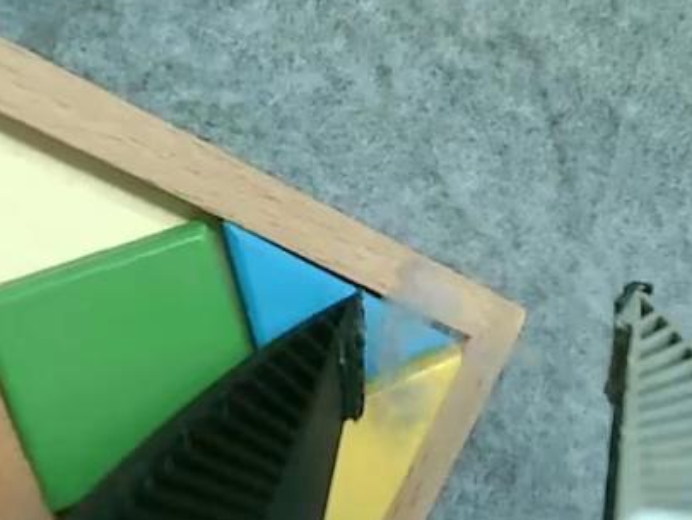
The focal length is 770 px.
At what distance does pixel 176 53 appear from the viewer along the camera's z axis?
12.6 centimetres

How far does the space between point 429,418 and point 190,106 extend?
0.229 ft

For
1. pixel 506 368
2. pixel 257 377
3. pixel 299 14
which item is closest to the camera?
pixel 257 377

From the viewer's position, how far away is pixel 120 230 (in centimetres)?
12.6

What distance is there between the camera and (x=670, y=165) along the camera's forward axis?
161mm

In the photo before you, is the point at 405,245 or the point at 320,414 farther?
the point at 405,245

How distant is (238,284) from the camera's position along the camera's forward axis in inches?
5.07

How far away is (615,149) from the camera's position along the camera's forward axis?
15.6 centimetres

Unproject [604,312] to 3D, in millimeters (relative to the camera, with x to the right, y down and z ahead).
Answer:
(55, 11, 163)

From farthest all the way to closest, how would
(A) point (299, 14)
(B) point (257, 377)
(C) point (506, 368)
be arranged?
(C) point (506, 368), (A) point (299, 14), (B) point (257, 377)

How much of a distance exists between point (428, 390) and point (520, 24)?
0.071 meters

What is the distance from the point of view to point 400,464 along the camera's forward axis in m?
0.144

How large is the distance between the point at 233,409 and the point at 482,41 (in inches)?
3.25

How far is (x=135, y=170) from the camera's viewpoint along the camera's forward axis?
119 mm

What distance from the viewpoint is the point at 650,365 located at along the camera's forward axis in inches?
4.04

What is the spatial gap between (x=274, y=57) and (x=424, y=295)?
0.049 m

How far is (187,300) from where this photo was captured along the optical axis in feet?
0.408

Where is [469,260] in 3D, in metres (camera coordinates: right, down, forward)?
(0.024, 0.000, 0.150)

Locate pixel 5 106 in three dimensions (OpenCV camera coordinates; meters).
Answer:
(-0.048, -0.022, 0.112)

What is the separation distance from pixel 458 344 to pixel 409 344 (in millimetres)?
10

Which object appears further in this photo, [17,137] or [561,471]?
[561,471]

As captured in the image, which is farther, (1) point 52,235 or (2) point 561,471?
(2) point 561,471

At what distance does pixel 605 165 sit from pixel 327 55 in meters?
0.064
